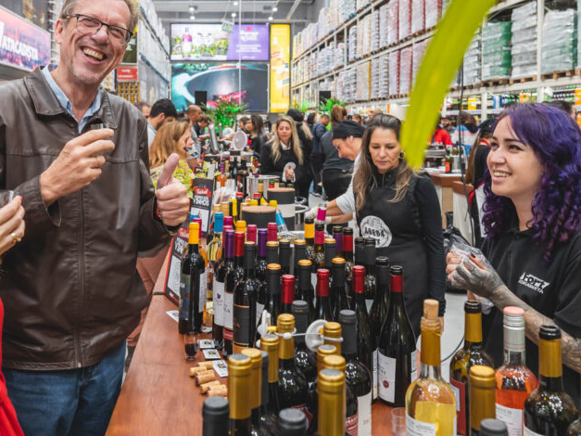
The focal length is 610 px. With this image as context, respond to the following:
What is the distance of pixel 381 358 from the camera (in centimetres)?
164

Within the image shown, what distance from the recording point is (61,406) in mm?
1856

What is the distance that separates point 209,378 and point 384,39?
8.79 metres

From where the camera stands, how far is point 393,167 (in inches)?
128

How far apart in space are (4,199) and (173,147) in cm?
354

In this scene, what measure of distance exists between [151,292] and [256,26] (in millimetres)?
19433

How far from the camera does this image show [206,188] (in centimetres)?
283

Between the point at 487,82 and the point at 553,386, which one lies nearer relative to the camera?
the point at 553,386

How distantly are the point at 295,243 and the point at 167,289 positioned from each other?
1044mm

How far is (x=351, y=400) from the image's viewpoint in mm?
1172

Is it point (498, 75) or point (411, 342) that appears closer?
point (411, 342)

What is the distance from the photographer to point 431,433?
3.44 ft

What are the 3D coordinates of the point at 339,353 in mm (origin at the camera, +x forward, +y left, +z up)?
(1057, -85, -238)

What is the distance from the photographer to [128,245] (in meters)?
2.02

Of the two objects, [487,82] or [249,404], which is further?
[487,82]

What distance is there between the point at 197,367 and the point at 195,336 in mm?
377

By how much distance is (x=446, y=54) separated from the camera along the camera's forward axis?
0.98 ft

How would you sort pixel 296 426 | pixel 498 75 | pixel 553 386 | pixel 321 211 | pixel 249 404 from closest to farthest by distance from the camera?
pixel 296 426 → pixel 249 404 → pixel 553 386 → pixel 321 211 → pixel 498 75

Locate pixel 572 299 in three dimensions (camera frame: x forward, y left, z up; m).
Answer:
(1.77, -0.80, -0.23)

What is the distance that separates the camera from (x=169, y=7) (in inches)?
1027

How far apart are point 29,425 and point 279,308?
2.94 ft

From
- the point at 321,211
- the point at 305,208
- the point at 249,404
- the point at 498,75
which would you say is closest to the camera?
the point at 249,404

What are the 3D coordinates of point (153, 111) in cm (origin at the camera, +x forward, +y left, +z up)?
(561, 128, 98)
